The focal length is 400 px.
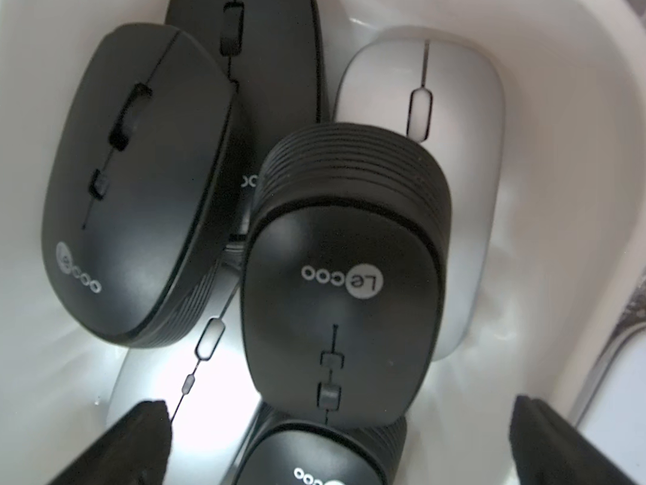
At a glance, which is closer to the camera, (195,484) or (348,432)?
(348,432)

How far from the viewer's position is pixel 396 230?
0.096 meters

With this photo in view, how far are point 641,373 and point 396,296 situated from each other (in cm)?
10.3

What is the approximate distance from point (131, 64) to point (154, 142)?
0.068ft

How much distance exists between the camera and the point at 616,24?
0.072m

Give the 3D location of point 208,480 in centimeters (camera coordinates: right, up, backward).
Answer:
(-4.8, -9.2, -18.5)

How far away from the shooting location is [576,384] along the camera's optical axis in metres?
0.095

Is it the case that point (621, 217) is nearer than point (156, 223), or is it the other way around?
point (621, 217)

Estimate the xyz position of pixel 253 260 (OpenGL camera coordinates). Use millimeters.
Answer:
(-18, -4, -108)

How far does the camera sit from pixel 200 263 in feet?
0.386

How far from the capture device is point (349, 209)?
95mm

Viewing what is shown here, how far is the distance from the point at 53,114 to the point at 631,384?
0.662 ft

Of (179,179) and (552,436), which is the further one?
(179,179)

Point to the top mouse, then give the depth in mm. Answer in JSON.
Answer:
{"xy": [343, 272], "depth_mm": 102}

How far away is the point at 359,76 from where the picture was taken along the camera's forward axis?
12.9cm

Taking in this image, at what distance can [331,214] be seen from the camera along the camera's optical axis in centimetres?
9.6

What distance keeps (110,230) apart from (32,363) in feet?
0.241

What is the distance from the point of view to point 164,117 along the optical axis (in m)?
0.103
